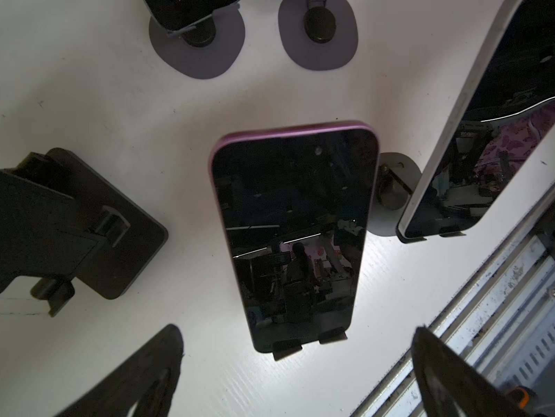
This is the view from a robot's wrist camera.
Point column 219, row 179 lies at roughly 0.09 m from the camera.
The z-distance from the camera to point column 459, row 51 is 0.25 m.
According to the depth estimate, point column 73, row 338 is 0.21 m from the camera.
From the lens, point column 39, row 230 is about 0.14 m away.
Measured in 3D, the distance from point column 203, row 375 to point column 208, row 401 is 0.02 m.
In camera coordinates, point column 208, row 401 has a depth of 0.22 m.
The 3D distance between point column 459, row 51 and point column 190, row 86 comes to 0.30 m.
